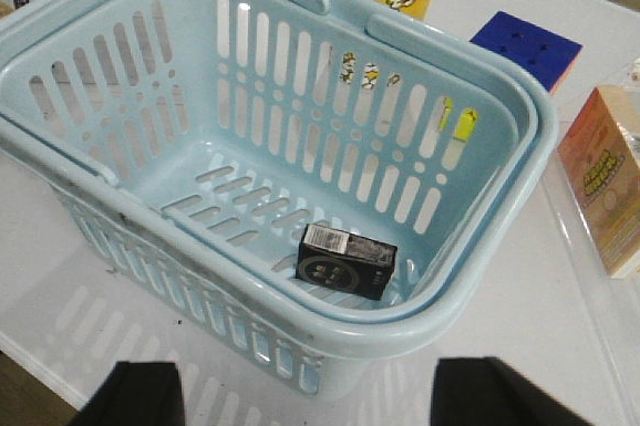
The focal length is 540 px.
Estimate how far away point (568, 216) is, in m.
0.519
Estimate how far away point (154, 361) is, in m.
0.409
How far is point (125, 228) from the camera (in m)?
0.269
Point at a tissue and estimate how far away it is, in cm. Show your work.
Location: (347, 260)
Edges: (298, 249), (391, 275)
Size in the image = sqrt((391 - 298)^2 + (275 - 249)^2) = 97 px
Physical size: about 7.2 cm
Depth = focal length * physical size / size in the image = 540 * 7.2 / 97 = 40.1 cm
